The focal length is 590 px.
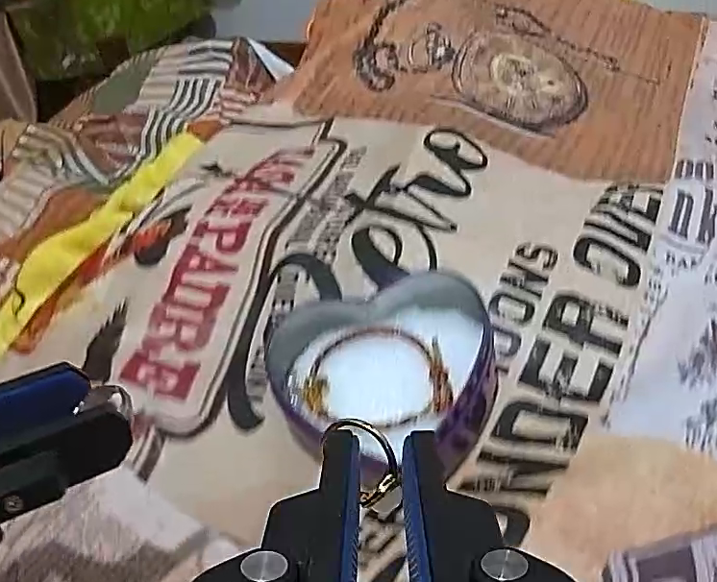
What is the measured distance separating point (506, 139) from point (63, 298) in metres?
0.358

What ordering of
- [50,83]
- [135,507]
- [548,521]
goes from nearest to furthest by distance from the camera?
[548,521], [135,507], [50,83]

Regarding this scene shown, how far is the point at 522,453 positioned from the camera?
23.9 cm

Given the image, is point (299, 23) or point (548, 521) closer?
point (548, 521)

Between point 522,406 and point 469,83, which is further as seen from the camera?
point 469,83

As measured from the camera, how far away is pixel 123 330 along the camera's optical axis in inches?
12.47

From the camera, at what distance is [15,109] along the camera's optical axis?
157.1cm

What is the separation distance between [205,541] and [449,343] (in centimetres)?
13.8

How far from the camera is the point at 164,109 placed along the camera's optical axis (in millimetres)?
992

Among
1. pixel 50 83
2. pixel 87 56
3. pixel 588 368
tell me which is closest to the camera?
pixel 588 368

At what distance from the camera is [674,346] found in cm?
26.4

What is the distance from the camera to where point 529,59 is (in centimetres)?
53.3

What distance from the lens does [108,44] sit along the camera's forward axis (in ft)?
3.689

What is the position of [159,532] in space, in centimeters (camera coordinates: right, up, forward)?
(-8.9, -10.6, 23.7)

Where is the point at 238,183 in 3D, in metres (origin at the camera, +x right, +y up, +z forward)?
(-0.083, 0.075, 0.405)

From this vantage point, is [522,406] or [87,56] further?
[87,56]

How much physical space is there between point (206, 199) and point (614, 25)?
0.496 m

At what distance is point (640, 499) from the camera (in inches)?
7.72

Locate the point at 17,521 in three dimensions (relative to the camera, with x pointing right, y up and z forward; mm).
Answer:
(-161, -107, 232)

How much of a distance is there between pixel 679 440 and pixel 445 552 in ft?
0.566

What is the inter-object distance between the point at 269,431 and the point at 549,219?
0.201m

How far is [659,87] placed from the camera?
0.535m

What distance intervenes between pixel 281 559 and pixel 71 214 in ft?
2.580
